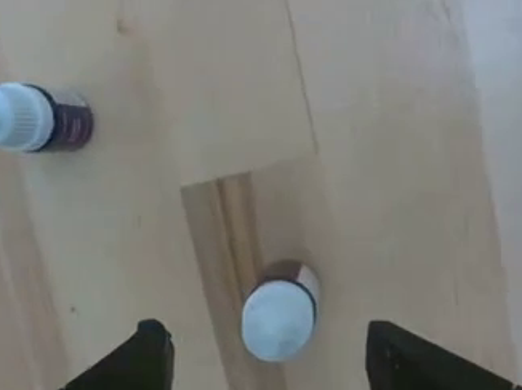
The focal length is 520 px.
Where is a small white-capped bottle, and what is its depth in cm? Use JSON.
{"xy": [24, 119], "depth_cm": 13.1}
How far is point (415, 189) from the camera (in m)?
0.15
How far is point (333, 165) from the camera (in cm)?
15.1
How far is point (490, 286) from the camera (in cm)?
14.8
